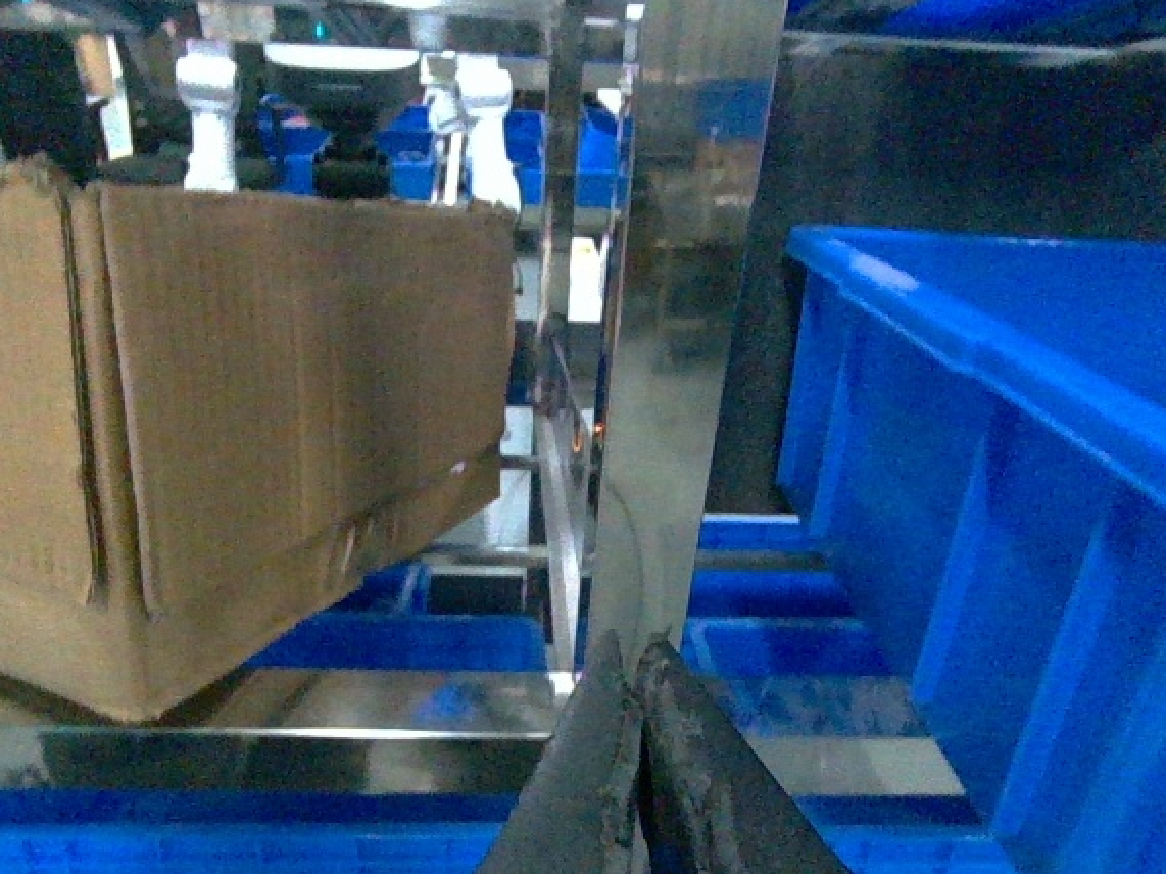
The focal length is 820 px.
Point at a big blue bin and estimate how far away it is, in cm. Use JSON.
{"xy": [1001, 552], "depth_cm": 29.7}
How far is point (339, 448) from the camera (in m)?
0.395
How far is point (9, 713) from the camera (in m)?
0.336
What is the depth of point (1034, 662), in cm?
27.6
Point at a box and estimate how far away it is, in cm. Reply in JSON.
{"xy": [195, 421], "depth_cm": 29.5}
